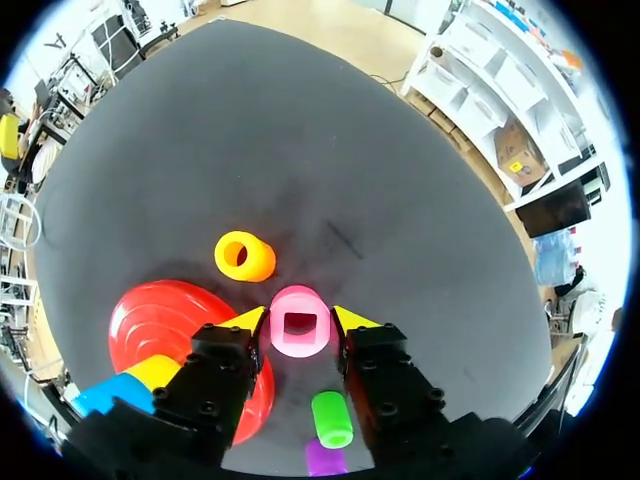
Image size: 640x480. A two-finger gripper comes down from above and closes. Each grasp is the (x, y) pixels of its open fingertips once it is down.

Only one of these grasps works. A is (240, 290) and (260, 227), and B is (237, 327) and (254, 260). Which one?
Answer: A

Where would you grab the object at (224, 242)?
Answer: [[242, 294], [261, 224]]

